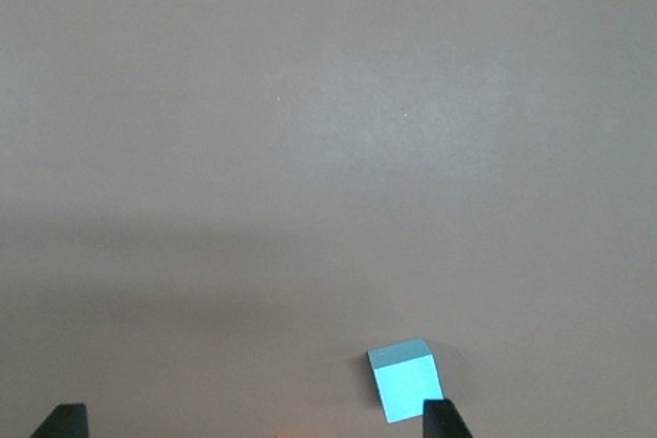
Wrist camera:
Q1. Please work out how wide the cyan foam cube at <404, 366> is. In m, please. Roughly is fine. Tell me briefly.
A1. 0.06 metres or so.

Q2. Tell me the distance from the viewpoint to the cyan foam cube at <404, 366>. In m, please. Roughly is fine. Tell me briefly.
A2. Its depth is about 0.57 metres.

